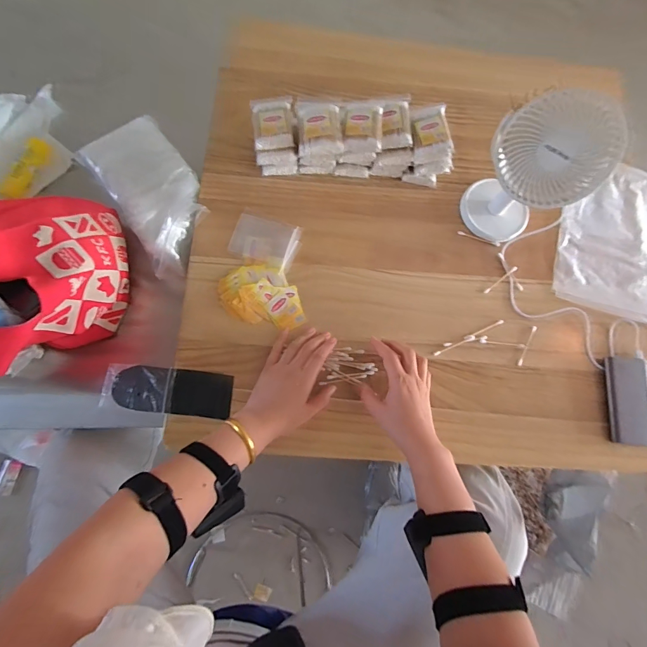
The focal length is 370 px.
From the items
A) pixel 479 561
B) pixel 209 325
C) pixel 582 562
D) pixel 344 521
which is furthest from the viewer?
pixel 344 521

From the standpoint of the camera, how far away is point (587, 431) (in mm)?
572

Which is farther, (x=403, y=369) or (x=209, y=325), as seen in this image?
(x=209, y=325)

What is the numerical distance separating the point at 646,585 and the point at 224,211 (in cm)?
142.8

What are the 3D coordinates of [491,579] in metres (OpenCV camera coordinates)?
(0.158, 0.241, 0.353)

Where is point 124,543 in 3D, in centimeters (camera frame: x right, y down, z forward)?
(-16.5, 18.3, 31.0)

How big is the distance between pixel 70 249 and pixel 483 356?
2.049 ft

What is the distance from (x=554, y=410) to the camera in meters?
0.576

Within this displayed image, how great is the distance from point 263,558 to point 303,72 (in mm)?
1134

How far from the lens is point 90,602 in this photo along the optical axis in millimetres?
268

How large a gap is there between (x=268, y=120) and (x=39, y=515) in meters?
0.668

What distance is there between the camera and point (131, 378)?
1.803ft

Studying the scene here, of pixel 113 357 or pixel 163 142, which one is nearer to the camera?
pixel 163 142

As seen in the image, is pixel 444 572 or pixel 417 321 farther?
pixel 417 321

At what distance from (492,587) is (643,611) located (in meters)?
1.091

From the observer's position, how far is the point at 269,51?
75.4 centimetres

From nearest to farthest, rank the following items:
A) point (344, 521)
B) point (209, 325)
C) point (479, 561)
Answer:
1. point (479, 561)
2. point (209, 325)
3. point (344, 521)

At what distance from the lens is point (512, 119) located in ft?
1.595

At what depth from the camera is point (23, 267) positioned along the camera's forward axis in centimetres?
49.2

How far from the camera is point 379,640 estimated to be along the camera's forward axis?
449 mm

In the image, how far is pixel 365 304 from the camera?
60.4cm

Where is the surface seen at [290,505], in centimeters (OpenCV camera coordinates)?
(-9.0, 50.5, 103.7)

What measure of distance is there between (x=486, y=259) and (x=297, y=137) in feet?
1.200
